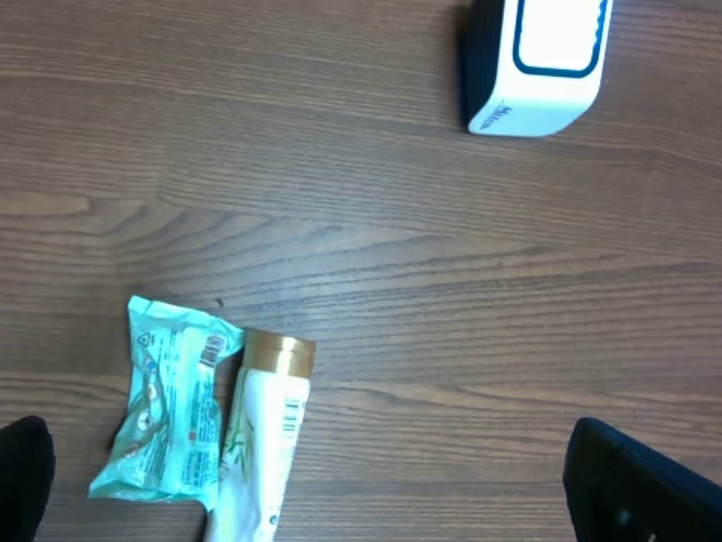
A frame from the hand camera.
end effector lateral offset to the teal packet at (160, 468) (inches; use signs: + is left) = 3
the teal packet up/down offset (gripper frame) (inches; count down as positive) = 7
